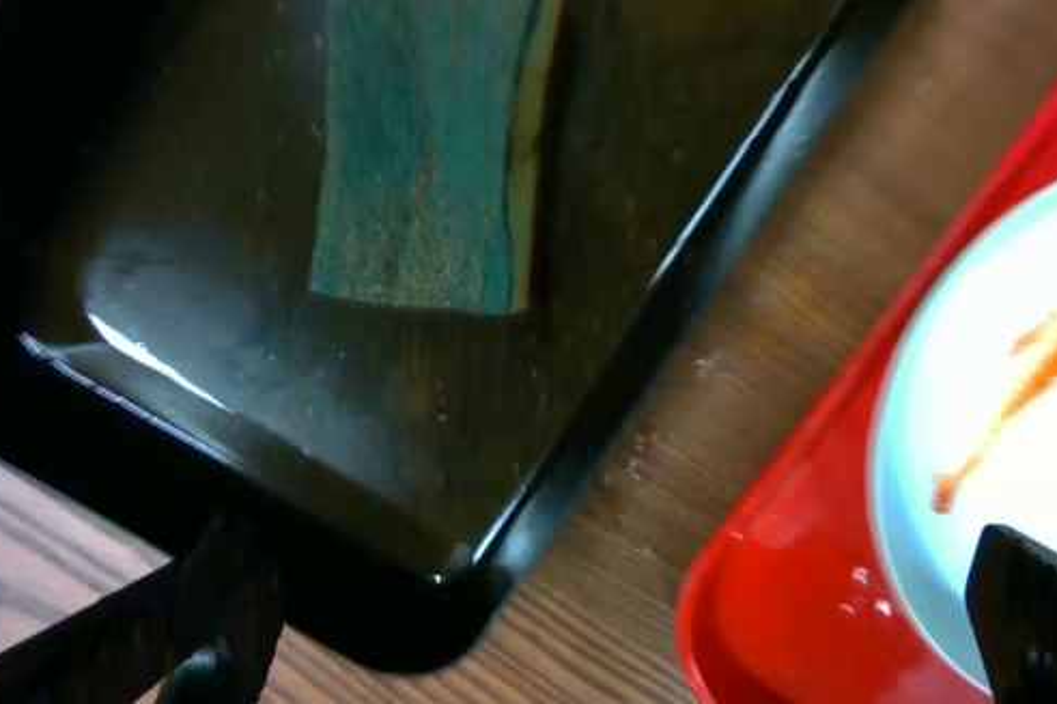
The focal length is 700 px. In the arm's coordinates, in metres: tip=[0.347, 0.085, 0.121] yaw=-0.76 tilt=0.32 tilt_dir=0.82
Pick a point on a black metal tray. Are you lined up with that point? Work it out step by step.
Black metal tray: pixel (113, 100)
Spot straight below the gripper: (620, 370)
Gap right in the picture ~ -0.153 m
Gap up in the picture ~ 0.081 m
Picture right, in the arm's axes = (cos(yaw), sin(yaw)) = (cos(-0.76), sin(-0.76)) = (0.725, -0.689)
Picture up, in the arm's axes = (-sin(yaw), cos(yaw)) = (0.689, 0.725)
Move = gap right * picture right + gap up * picture up = -0.153 * (0.725, -0.689) + 0.081 * (0.689, 0.725) = (-0.055, 0.164) m
Target = tip + move = (0.347, 0.085) + (-0.055, 0.164) = (0.292, 0.249) m
Length of the move = sqrt((-0.055)**2 + 0.164**2) = 0.173 m
Lined up (within 0.02 m)? 0.173 >= 0.02, so no
